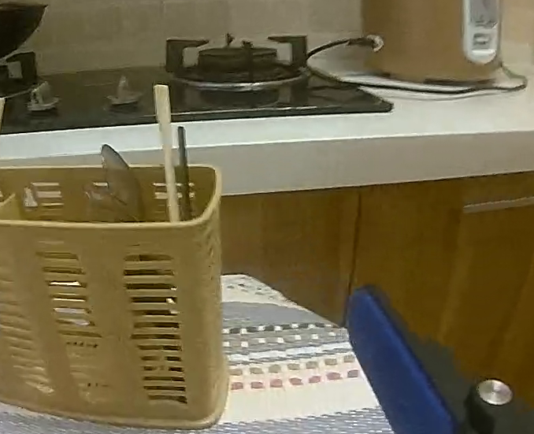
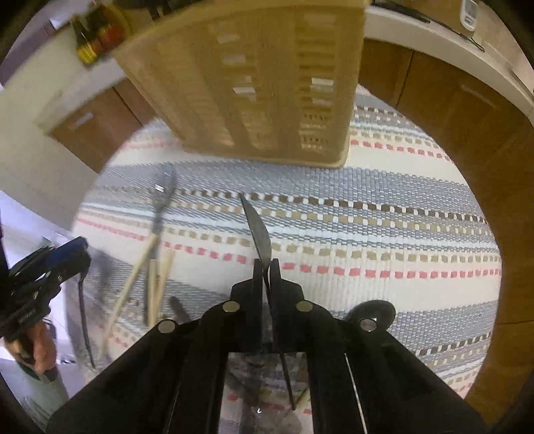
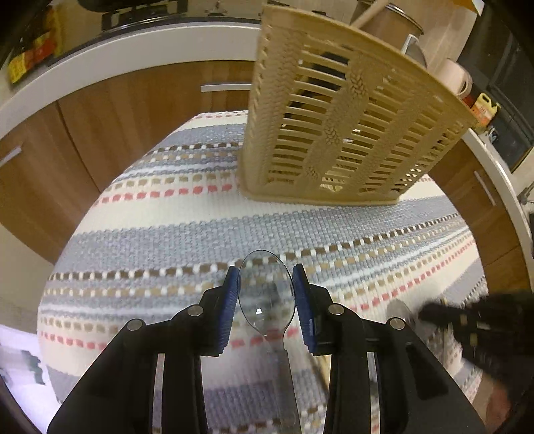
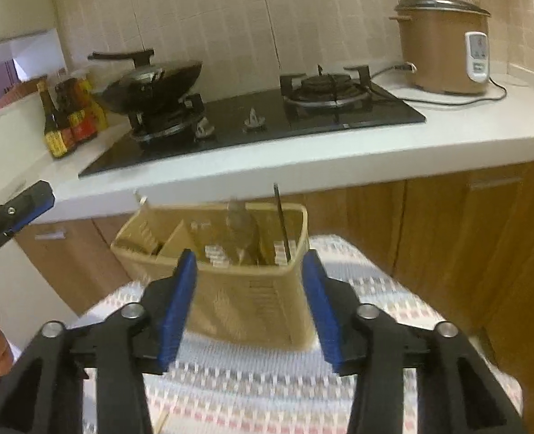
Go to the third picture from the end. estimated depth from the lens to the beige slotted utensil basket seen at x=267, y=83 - 0.129 meters
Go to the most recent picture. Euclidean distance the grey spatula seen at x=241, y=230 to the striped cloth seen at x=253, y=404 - 0.185 meters
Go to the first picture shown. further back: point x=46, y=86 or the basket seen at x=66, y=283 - point x=46, y=86
